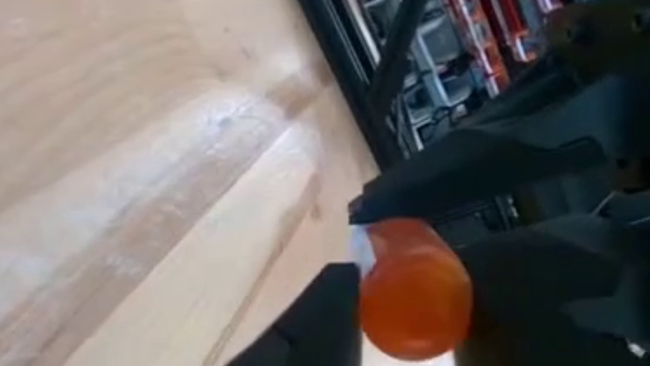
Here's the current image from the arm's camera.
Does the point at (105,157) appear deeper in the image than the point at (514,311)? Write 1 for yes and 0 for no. 1
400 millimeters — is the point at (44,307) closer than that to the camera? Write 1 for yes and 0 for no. 1
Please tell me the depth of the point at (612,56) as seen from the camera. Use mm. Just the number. 114
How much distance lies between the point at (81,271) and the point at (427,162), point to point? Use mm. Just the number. 128
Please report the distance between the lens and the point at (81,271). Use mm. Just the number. 188
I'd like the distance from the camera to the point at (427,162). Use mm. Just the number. 116
